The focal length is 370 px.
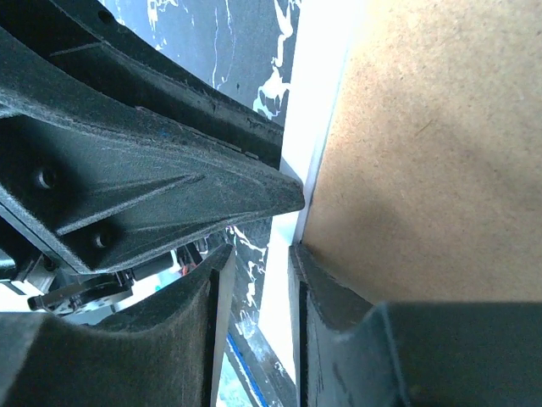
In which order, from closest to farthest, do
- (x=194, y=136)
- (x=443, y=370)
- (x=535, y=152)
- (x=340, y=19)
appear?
(x=443, y=370), (x=535, y=152), (x=340, y=19), (x=194, y=136)

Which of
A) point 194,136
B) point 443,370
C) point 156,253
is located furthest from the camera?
point 156,253

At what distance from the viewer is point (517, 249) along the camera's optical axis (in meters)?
0.072

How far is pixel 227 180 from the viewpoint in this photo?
119mm

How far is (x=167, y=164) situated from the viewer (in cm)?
11.3

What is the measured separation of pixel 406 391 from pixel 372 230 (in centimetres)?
8.0

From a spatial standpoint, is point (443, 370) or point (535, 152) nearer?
point (443, 370)

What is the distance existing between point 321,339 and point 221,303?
0.065m

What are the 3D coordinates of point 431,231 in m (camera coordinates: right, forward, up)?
(0.040, 0.090, -0.007)

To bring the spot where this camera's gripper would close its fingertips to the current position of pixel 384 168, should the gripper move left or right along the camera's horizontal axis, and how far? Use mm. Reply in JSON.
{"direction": "right", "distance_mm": 34}

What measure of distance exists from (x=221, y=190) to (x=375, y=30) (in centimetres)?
6.6

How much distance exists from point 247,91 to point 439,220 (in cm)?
10.9

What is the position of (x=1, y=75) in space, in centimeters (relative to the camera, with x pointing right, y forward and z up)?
(-6.2, 8.5, 2.9)

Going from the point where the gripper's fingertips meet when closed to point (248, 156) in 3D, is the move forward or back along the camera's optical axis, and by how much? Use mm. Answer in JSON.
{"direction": "back", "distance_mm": 20}

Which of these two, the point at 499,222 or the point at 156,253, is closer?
the point at 499,222

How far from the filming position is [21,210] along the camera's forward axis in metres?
0.106

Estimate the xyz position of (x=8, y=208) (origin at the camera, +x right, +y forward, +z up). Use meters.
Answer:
(-0.075, 0.106, -0.001)

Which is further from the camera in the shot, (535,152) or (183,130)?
(183,130)

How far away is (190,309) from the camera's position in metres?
0.085

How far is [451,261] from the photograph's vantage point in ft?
0.287

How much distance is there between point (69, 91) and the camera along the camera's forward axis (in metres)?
0.095

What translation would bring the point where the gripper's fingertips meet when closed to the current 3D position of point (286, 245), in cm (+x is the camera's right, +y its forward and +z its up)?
(1.1, 1.0, 0.1)

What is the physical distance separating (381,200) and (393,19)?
0.149ft

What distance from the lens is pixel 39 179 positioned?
109mm

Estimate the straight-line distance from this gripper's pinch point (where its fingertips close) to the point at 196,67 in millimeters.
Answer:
117

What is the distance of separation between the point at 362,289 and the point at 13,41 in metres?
0.122

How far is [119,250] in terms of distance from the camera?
133 millimetres
